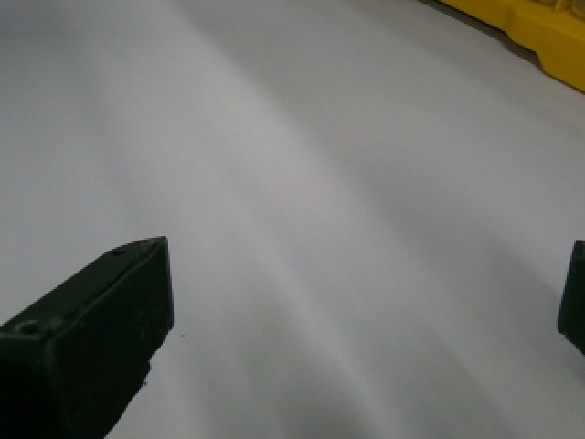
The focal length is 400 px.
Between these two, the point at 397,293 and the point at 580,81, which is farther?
the point at 580,81

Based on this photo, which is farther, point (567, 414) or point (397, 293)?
point (397, 293)

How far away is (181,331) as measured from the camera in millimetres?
146

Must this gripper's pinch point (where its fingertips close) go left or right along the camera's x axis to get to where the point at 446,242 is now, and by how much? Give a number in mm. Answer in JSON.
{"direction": "right", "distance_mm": 42}

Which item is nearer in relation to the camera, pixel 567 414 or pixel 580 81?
pixel 567 414

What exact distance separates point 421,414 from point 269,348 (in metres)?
0.053

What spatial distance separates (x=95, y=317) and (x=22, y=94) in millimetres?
260

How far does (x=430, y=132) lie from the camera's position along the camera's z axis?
18.7 cm

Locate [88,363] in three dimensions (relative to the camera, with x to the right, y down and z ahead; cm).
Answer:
(-3.0, 2.2, 6.2)

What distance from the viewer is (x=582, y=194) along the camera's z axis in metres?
0.152

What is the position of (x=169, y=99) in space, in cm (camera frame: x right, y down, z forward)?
(-7.1, -6.9, 23.6)

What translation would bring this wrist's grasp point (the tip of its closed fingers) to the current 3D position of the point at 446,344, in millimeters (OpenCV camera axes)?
(33, 35, 16)

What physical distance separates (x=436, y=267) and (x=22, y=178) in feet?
0.675

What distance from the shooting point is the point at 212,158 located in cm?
19.9

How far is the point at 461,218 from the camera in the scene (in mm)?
155

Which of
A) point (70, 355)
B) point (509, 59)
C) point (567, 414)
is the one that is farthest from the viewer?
point (509, 59)

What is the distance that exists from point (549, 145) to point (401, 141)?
2.61 inches

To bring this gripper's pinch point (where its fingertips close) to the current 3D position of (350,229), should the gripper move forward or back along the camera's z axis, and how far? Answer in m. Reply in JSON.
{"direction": "forward", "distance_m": 0.050}

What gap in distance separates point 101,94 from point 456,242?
222mm

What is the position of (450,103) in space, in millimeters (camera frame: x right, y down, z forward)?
(81, -59, 197)

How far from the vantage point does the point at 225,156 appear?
0.199m

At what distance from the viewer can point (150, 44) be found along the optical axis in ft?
0.912

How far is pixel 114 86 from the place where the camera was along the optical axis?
252 mm

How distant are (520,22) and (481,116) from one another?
0.059 metres

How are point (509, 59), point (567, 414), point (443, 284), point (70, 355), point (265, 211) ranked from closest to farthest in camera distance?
point (70, 355)
point (567, 414)
point (443, 284)
point (265, 211)
point (509, 59)

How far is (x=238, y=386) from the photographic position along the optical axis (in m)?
0.131

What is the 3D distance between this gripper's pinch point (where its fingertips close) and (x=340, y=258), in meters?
0.043
